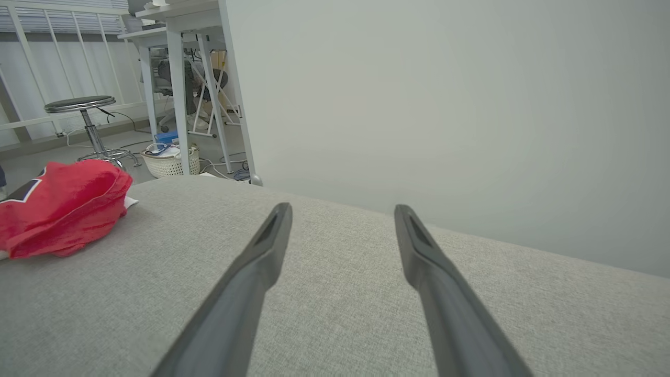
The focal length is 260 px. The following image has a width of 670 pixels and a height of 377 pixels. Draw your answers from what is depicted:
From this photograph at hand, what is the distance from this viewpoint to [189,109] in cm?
241.5

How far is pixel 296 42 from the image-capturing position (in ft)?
1.860

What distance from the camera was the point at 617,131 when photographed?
0.374 metres

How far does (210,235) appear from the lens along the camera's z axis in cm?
31.6

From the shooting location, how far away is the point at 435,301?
70mm

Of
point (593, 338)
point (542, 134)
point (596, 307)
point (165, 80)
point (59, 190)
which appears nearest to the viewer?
point (593, 338)

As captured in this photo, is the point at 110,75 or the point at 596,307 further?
the point at 110,75

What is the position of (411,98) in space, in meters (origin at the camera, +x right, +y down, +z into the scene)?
(0.152, -0.173, 0.501)

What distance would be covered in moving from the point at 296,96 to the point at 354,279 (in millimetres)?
505

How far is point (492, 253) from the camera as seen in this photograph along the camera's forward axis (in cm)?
29.3

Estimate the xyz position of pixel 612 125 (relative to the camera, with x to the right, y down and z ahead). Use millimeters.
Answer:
(429, -95, 375)

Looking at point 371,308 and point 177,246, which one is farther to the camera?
point 177,246

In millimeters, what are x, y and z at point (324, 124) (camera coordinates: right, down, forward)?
(-23, -152, 621)

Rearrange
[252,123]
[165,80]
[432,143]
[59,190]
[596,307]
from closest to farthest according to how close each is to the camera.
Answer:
1. [596,307]
2. [59,190]
3. [432,143]
4. [252,123]
5. [165,80]

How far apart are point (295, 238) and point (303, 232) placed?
0.015 metres

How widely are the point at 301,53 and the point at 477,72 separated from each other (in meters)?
0.361

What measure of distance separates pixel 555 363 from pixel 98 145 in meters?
2.114

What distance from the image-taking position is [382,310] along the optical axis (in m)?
0.213

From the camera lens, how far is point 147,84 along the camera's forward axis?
5.250 feet

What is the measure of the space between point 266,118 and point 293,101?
0.113 m

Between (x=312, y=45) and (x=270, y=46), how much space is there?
0.117 m

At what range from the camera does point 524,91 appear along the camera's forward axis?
0.411 metres

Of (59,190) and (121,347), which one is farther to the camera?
(59,190)
